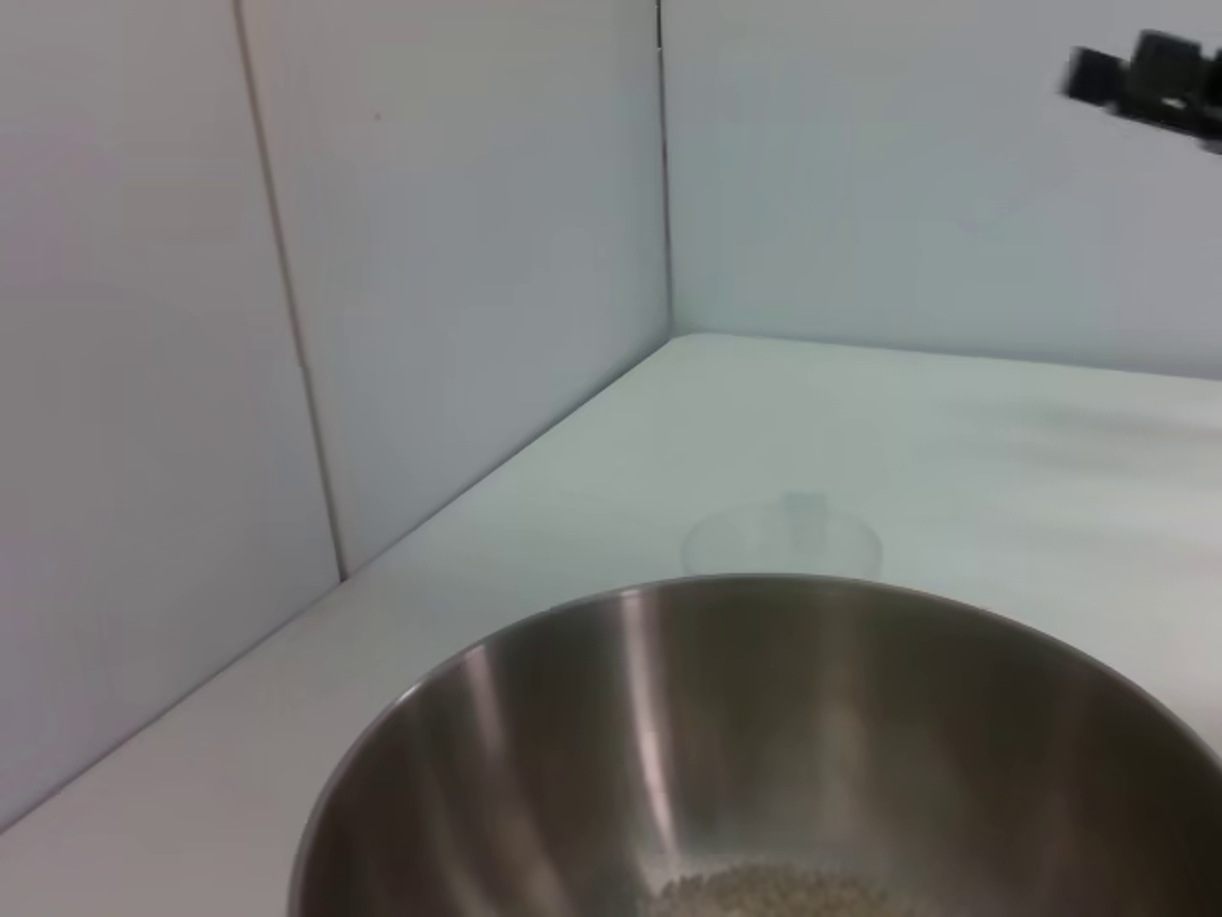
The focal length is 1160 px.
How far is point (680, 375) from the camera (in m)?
0.80
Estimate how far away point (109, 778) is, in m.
0.45
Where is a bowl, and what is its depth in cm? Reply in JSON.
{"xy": [634, 740], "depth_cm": 38.0}
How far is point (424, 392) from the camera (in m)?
0.61
